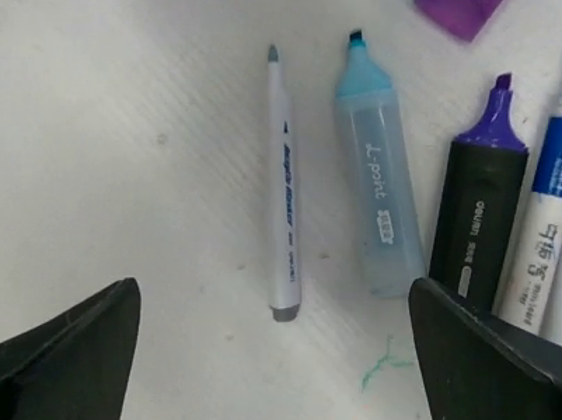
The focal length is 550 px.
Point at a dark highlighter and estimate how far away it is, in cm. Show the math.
Position in the image: (487, 157)
Edges: (444, 180), (518, 197)
Size in the image = √((518 - 444)² + (197 - 180)²) = 76 px
True size ≈ 2.6 cm
Distance from the camera = focal length × true size / size in the image = 550 × 2.6 / 76 = 18.8 cm
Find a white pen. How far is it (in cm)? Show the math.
Position in the image: (282, 157)
Edges: (280, 70), (286, 321)
Size in the image = √((286 - 280)² + (321 - 70)²) = 251 px
True size ≈ 10.5 cm
Distance from the camera = focal length × true size / size in the image = 550 × 10.5 / 251 = 23.0 cm
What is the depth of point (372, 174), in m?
0.220
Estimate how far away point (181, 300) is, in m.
0.246
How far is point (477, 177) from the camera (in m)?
0.197
